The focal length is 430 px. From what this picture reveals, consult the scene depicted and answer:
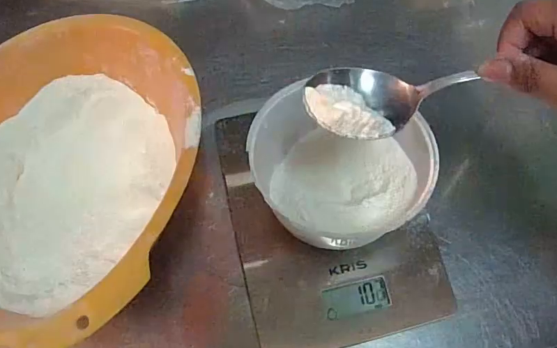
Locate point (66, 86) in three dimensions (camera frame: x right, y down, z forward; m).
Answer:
(-0.172, -0.077, 0.315)

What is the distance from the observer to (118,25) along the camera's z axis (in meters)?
0.273

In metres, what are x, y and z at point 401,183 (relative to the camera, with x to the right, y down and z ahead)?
(0.080, 0.005, 0.274)

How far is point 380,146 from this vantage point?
302mm

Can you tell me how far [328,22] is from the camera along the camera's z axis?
1.393ft

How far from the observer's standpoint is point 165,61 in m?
0.263

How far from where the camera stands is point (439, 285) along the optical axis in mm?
281

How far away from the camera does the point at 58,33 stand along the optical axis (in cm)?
27.8

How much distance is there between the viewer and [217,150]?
33.9 centimetres

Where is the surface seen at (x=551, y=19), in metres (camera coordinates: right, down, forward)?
(0.132, -0.082, 0.171)

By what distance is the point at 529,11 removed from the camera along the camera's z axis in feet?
0.593

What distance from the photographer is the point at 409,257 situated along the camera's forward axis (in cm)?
29.0
